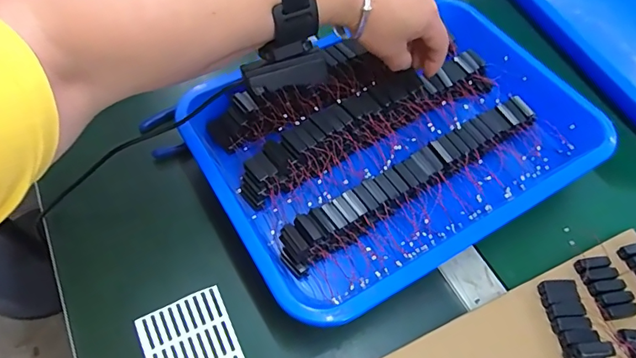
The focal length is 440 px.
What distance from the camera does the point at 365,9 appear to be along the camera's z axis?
1.119ft

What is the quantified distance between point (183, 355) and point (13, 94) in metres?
0.22

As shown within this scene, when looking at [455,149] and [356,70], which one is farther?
[356,70]

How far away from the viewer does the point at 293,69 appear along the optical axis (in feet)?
1.20

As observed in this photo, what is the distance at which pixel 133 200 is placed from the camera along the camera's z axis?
42.0cm

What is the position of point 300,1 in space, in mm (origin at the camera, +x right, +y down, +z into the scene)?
(-13, -126, 317)

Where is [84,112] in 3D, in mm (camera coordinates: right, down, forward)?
(-153, -43, 290)

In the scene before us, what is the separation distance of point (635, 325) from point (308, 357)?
0.26 meters

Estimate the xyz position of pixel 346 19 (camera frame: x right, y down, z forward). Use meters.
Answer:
(0.023, -0.125, 0.351)

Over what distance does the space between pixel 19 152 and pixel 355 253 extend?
24.8 centimetres

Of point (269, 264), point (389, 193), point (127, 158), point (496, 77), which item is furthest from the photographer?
point (496, 77)

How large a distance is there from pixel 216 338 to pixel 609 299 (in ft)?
1.04

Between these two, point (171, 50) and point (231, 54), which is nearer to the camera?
point (171, 50)

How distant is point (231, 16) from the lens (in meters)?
0.30

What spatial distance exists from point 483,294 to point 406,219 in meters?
0.09

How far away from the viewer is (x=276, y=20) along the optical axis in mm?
317

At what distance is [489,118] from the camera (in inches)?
17.21

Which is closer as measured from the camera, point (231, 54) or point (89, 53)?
point (89, 53)

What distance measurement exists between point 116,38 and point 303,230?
19.2cm

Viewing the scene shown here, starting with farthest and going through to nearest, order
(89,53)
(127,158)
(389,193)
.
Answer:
(127,158) > (389,193) > (89,53)

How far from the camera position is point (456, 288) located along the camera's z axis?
0.38 metres

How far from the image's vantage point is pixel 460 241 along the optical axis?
0.35 metres

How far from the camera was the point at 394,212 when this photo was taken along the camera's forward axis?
38.2 centimetres
